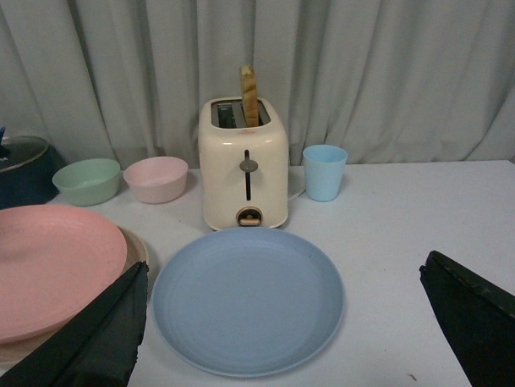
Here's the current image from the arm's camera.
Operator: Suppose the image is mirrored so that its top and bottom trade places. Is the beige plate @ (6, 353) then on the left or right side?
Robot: left
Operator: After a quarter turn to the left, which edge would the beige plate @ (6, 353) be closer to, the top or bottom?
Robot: bottom
